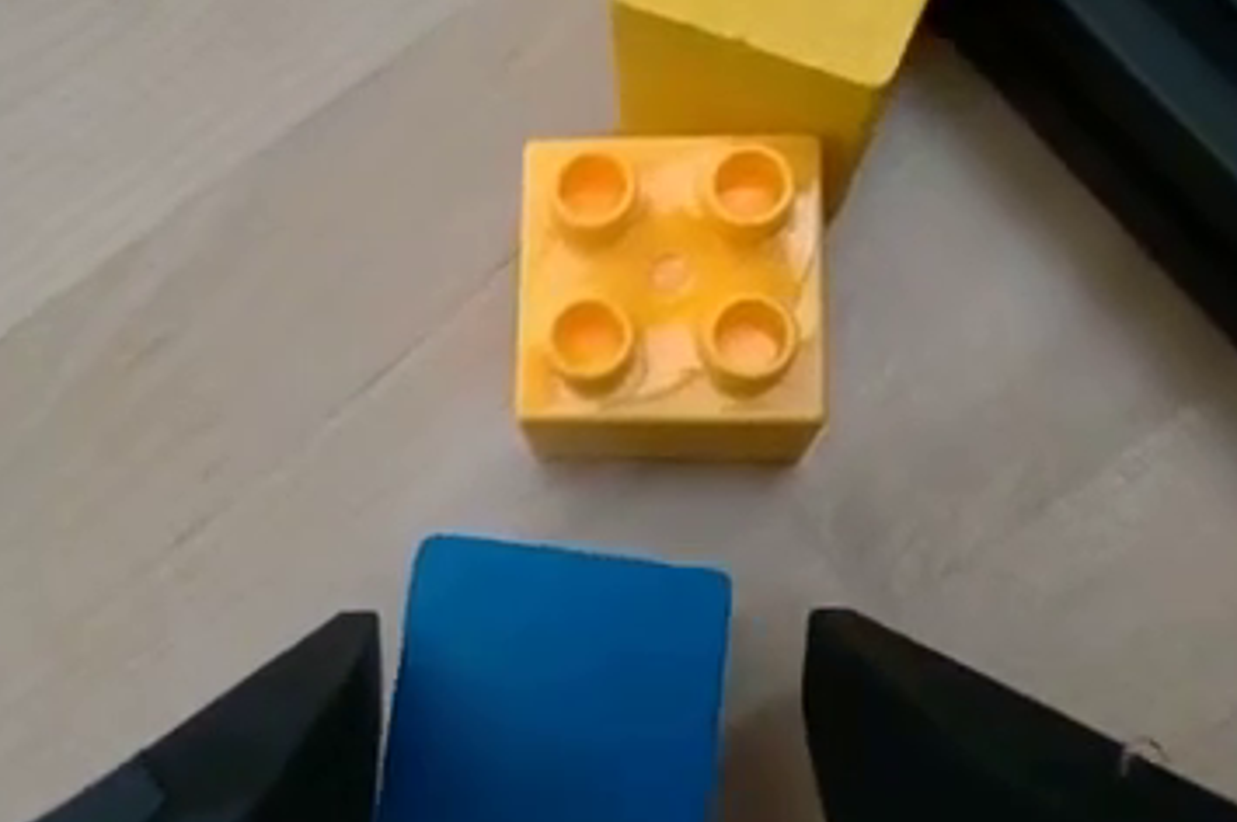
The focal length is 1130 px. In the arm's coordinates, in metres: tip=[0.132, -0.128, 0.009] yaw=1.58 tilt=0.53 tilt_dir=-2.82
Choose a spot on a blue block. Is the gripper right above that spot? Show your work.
Blue block: pixel (552, 747)
Where the gripper would land: (622, 664)
Error right in the image ≈ -0.005 m
Error up in the image ≈ -0.008 m
Image right, in the arm's axes = (cos(yaw), sin(yaw)) = (cos(1.58), sin(1.58)) = (-0.009, 1.000)
Image up, in the arm's axes = (-sin(yaw), cos(yaw)) = (-1.000, -0.009)
Move = error right * image right + error up * image up = -0.005 * (-0.009, 1.000) + (-0.008) * (-1.000, -0.009) = (0.008, -0.005) m
Goal = tip + move = (0.132, -0.128) + (0.008, -0.005) = (0.140, -0.133) m
Length of the move = sqrt(0.008^2 + (-0.005)^2) = 0.009 m
Lined up (within 0.02 m)? 0.009 < 0.02, so yes
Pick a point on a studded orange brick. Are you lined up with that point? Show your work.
Studded orange brick: pixel (667, 262)
Where the gripper would land: (622, 664)
Error right in the image ≈ 0.004 m
Error up in the image ≈ 0.042 m
Image right, in the arm's axes = (cos(yaw), sin(yaw)) = (cos(1.58), sin(1.58)) = (-0.009, 1.000)
Image up, in the arm's axes = (-sin(yaw), cos(yaw)) = (-1.000, -0.009)
Move = error right * image right + error up * image up = 0.004 * (-0.009, 1.000) + 0.042 * (-1.000, -0.009) = (-0.042, 0.004) m
Goal = tip + move = (0.132, -0.128) + (-0.042, 0.004) = (0.090, -0.124) m
Length of the move = sqrt((-0.042)^2 + 0.004^2) = 0.042 m
Lined up (within 0.02 m)? 0.042 >= 0.02, so no
